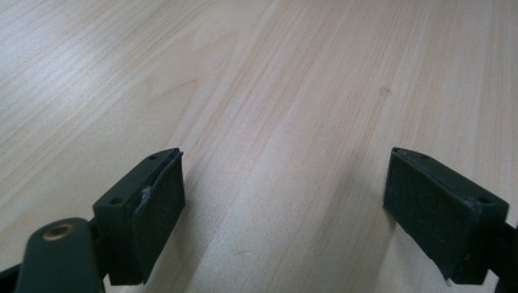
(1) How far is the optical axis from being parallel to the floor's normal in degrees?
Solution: 29 deg
